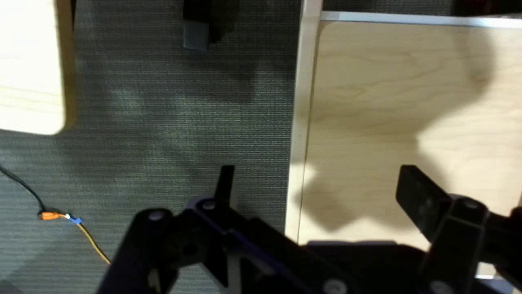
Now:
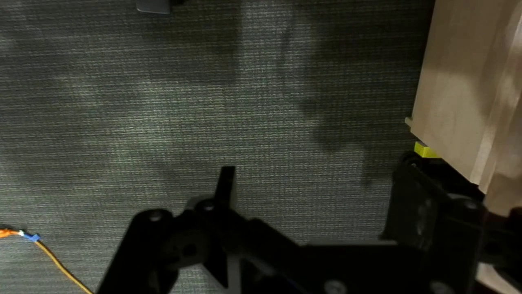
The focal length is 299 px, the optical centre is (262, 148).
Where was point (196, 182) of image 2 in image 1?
[214, 179]
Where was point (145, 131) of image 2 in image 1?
[177, 136]
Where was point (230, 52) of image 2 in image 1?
[248, 78]
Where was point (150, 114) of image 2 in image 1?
[182, 122]
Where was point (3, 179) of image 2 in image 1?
[58, 170]
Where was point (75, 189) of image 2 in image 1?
[116, 181]
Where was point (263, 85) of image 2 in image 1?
[272, 104]
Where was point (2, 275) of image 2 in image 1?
[44, 252]
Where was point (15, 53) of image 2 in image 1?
[84, 72]
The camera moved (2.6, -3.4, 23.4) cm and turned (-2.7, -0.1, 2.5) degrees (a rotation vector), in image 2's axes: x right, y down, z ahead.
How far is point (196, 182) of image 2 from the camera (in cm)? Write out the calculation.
Same point in image 1: (214, 179)
Lens distortion: small
Corrected for the turn = (214, 179) rotated by (2.7, 0.1, -2.5) degrees = (216, 167)
Disparity in x = 216 - 196 = 20 px
Pixels from centre = 216 - 262 = -46 px
Depth = (focal length * move right - pixels from centre * move ahead) / disparity = (299 * 2.6 - (-46) * 23.4) / 20 = (777.4 - (-1076.4)) / 20 = 1853.8 / 20 = 92.7 cm
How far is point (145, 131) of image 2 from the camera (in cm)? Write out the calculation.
Same point in image 1: (177, 136)
Lens distortion: small
Corrected for the turn = (177, 136) rotated by (2.7, 0.1, -2.5) degrees = (177, 126)
Disparity in x = 177 - 145 = 32 px
Pixels from centre = 177 - 262 = -85 px
Depth = (focal length * move right - pixels from centre * move ahead) / disparity = (299 * 2.6 - (-85) * 23.4) / 32 = (777.4 - (-1989)) / 32 = 2766.4 / 32 = 86.5 cm
